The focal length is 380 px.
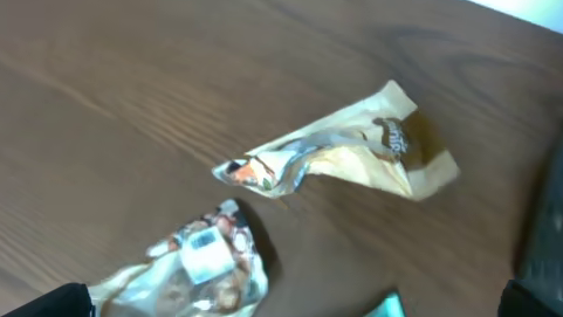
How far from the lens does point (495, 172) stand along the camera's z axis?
403 millimetres

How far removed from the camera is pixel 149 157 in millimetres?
415

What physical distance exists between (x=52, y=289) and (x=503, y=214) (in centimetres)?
45.8

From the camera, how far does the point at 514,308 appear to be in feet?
0.28

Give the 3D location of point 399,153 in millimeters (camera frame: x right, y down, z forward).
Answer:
(112, -4, 366)

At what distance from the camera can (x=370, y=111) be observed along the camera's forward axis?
1.386ft

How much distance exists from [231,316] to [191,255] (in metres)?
0.07

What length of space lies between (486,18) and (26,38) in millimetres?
583

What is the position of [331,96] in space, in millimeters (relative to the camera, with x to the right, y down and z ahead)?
(57, -71, 441)

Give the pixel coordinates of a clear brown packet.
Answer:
(187, 289)

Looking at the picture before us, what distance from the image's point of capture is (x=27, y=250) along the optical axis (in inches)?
14.86

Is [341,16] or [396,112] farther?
[341,16]

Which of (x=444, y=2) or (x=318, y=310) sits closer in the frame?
(x=318, y=310)

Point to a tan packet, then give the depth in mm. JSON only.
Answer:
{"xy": [364, 147], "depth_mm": 354}

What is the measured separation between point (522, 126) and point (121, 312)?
1.489 feet

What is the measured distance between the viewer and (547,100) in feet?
1.43

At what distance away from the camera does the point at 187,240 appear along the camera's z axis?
352 millimetres

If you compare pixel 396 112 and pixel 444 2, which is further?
pixel 444 2

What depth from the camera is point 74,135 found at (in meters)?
0.43
